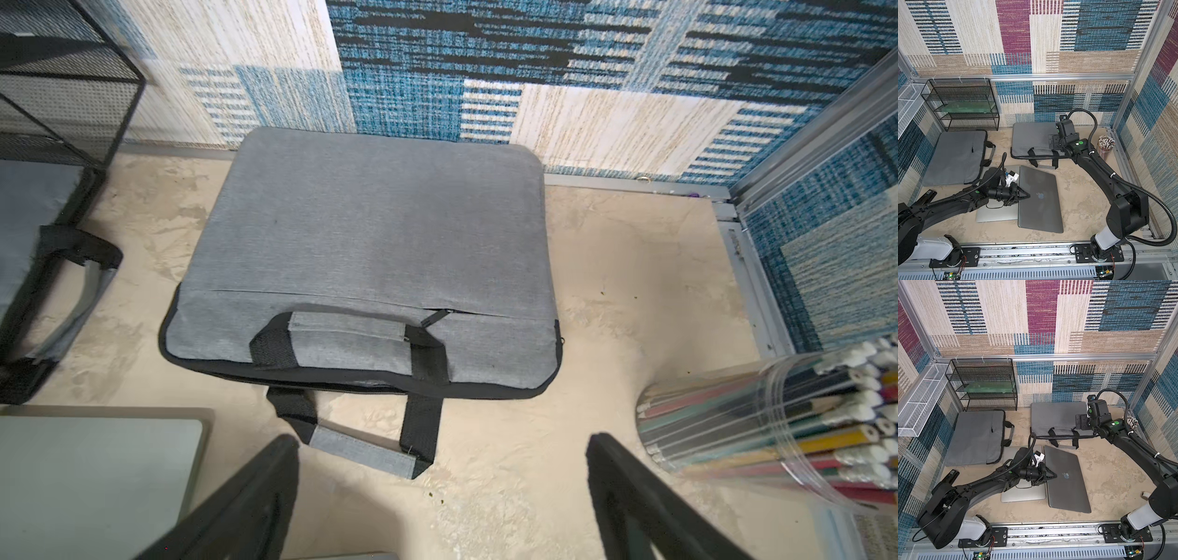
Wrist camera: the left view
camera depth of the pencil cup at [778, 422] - 18.7 cm
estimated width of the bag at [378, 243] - 40.7 cm
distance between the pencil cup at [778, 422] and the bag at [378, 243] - 34.7 cm
